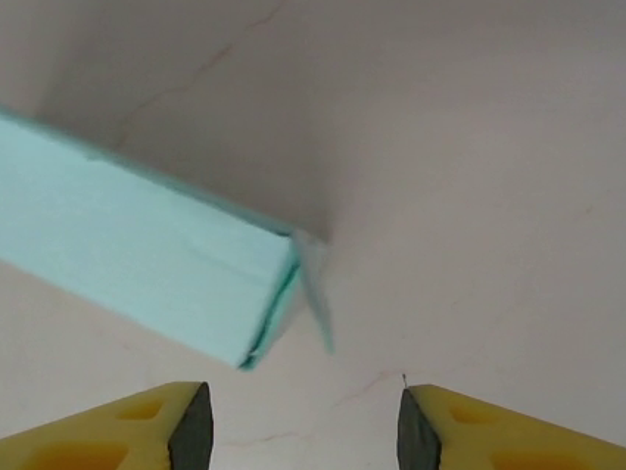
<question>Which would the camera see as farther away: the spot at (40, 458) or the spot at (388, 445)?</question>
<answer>spot at (388, 445)</answer>
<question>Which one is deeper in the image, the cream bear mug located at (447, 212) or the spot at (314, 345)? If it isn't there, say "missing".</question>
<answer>missing</answer>
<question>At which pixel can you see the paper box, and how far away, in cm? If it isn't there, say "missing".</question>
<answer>(65, 211), 16 centimeters</answer>
